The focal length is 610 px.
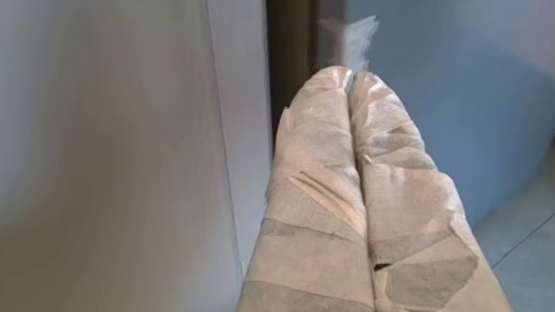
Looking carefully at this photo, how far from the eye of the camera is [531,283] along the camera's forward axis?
119.4 centimetres

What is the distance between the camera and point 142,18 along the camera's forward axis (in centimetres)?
53.5

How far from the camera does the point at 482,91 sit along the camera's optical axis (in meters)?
0.885

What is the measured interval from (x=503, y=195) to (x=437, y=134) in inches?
18.72

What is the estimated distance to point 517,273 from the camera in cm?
120.5

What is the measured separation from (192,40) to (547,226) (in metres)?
0.981

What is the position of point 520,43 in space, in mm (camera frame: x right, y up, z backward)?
(349, 163, -876)

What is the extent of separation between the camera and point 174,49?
579 millimetres

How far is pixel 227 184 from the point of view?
0.770 metres

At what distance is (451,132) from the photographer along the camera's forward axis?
0.894 meters

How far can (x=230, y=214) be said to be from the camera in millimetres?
818

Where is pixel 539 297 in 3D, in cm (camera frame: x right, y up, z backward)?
(49.4, -26.6, -117.0)

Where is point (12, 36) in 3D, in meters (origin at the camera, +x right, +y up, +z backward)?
(-0.204, 0.093, -0.474)

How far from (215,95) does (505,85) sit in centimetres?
49.9

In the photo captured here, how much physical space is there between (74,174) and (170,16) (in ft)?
0.597

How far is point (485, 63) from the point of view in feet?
2.759
